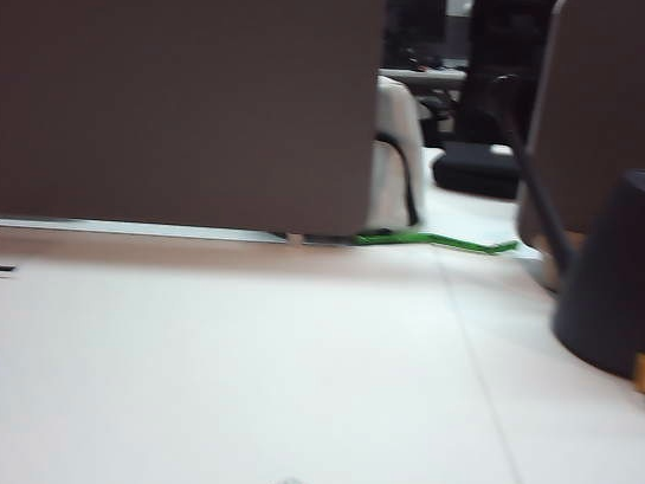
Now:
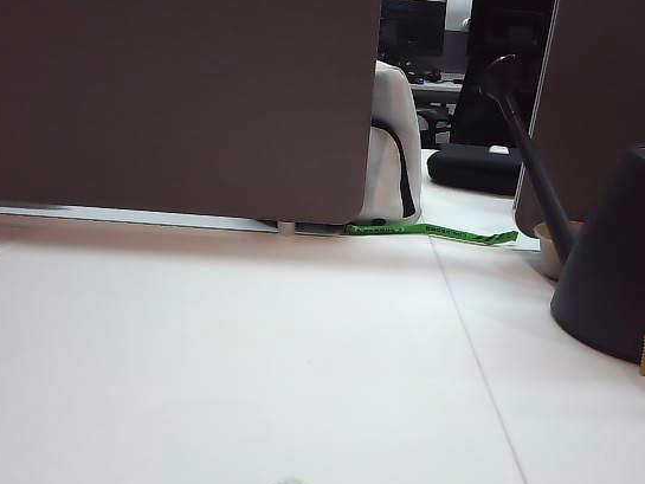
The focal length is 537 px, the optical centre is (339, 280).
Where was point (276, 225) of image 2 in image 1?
[285, 236]
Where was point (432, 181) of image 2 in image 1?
[436, 185]
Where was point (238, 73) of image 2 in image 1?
[246, 93]
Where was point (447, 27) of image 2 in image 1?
[449, 12]
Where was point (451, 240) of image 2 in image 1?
[454, 250]
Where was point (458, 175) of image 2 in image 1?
[461, 179]
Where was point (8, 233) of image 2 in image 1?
[25, 249]
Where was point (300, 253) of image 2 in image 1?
[307, 266]
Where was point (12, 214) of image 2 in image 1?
[26, 228]
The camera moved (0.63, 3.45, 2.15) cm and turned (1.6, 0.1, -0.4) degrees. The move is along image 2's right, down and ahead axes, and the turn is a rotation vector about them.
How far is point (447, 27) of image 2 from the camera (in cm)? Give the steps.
Match in image 1: (449, 12)
Lens distortion: small
Corrected for the turn = (449, 12) rotated by (-1.6, -0.1, 0.4) degrees = (448, 31)
Shift in y = 31 - 27 = 4 px, too small to triangulate
Estimated depth ≈ 449.5 cm
